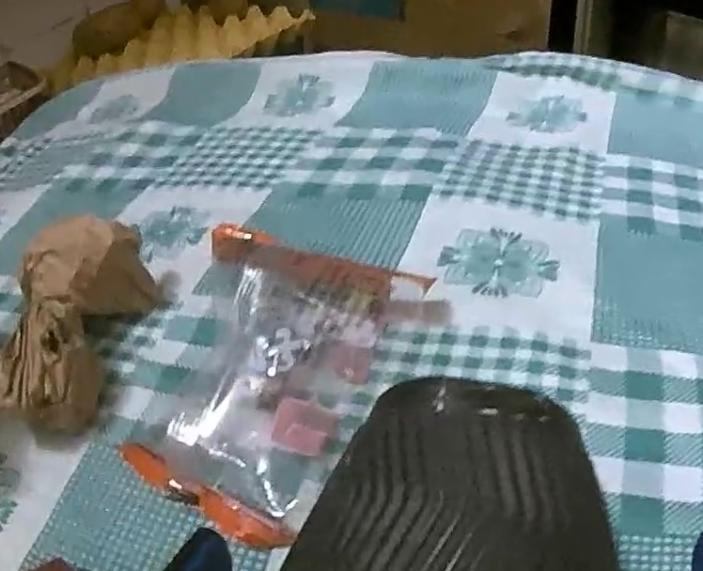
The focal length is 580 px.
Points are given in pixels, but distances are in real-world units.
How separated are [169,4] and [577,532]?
3.208 feet

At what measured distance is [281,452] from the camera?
173 millimetres

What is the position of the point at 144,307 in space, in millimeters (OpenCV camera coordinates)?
(-87, 7, 230)

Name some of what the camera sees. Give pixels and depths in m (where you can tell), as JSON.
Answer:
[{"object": "clear packet", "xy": [279, 385]}, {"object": "crumpled brown paper wad", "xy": [63, 338], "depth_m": 0.180}]

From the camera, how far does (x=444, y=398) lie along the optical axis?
0.12 meters

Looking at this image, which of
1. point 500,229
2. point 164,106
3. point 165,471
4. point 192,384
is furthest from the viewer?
point 164,106

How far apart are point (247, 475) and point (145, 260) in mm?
133

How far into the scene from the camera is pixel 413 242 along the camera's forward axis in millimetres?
246

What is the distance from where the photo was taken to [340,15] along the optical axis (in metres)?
0.74

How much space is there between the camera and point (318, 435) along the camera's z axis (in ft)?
0.58

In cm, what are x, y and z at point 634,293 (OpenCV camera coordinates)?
(11.1, 0.1, 21.0)

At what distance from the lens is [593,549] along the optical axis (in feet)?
0.32

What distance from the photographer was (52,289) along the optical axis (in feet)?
0.65

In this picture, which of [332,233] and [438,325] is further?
[332,233]

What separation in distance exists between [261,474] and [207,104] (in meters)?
0.29

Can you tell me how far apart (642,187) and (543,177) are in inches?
2.08

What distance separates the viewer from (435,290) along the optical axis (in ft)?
0.73

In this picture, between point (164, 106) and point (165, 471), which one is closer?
point (165, 471)
